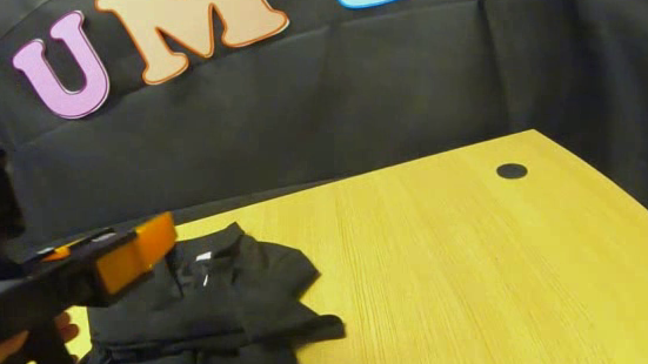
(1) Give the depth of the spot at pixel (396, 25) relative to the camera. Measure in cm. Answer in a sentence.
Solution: The depth of the spot at pixel (396, 25) is 71.2 cm.
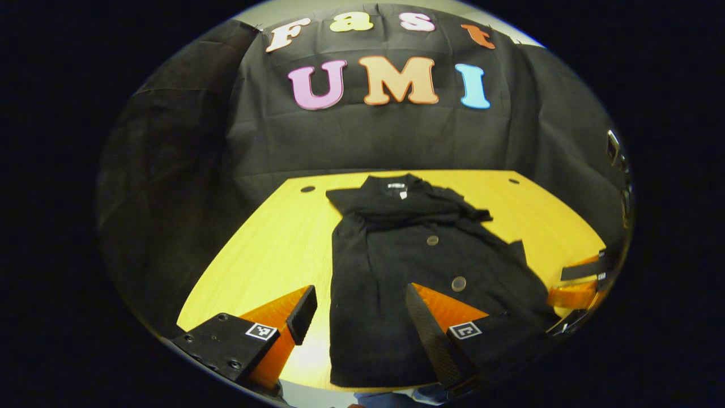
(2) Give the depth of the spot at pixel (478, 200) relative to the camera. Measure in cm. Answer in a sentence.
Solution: The depth of the spot at pixel (478, 200) is 41.1 cm.
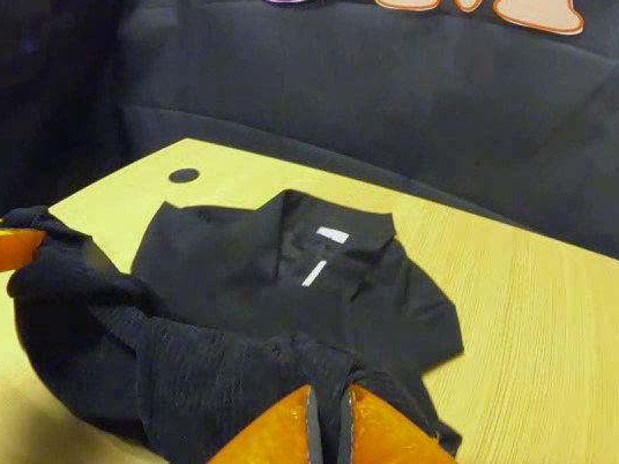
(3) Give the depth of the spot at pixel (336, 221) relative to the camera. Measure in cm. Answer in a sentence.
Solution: The depth of the spot at pixel (336, 221) is 46.6 cm.
